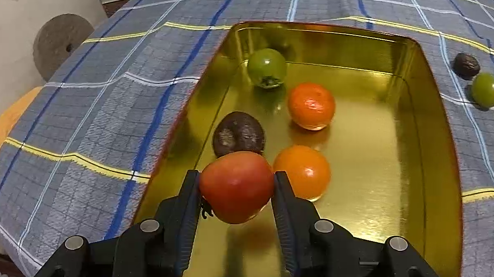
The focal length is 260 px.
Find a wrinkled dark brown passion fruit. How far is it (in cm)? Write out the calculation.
Location: (239, 131)
Endpoints: (213, 135), (263, 131)
Apparent size = √((263 - 213)² + (135 - 131)²) = 50 px
Actual size ≈ 3.6 cm
Distance from the camera = focal length × actual size / apparent size = 260 × 3.6 / 50 = 18.7 cm
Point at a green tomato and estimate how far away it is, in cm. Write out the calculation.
Location: (267, 65)
Endpoints: (266, 48), (266, 88)
Apparent size = 88 - 48 = 40 px
Actual size ≈ 3.5 cm
Distance from the camera = focal length × actual size / apparent size = 260 × 3.5 / 40 = 22.8 cm
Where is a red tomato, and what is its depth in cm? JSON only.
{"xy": [237, 183], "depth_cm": 9.8}
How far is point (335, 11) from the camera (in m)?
0.309
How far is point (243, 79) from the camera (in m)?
0.248
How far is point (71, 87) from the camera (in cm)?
30.5
